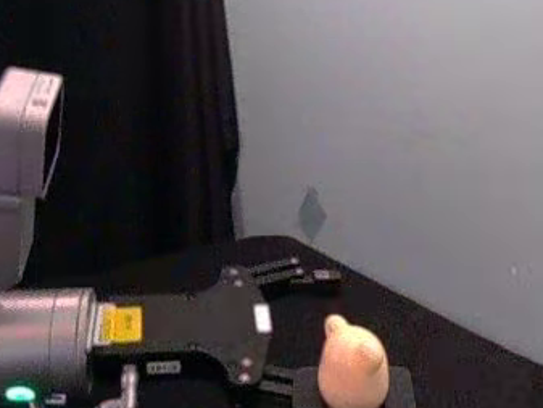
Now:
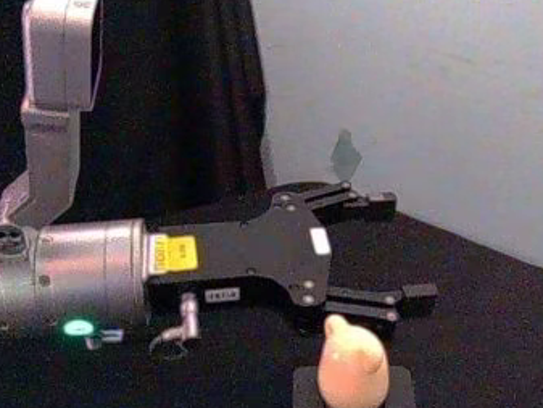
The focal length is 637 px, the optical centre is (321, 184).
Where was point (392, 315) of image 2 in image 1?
hidden
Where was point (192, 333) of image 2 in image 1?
[130, 405]
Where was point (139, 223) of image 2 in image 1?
[88, 292]
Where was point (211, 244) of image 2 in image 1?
[157, 316]
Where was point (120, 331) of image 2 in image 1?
[64, 395]
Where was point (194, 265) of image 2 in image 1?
[138, 337]
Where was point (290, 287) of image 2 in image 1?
[228, 364]
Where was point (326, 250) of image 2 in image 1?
[267, 328]
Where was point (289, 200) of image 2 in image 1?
[237, 275]
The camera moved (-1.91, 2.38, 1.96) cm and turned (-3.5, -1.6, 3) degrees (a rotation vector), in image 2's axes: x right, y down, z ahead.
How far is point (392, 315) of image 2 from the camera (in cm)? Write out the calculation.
In image 1: hidden, so can't triangulate
Estimated depth ≈ 31.5 cm
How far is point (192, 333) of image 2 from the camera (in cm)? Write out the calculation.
In image 1: (130, 405)
Lens distortion: small
Corrected for the turn = (130, 405) rotated by (3.5, 1.6, -3) degrees = (163, 370)
Parallax in y = 370 - 333 = 37 px
Pixels from centre = 370 - 184 = 186 px
Depth = (focal length · move down - pixels from centre · move ahead) / parallax = (637 · 2.38 - 186 · 1.96) / 37 = (1516.06 - 364.56) / 37 = 1151.5 / 37 = 31.1 cm
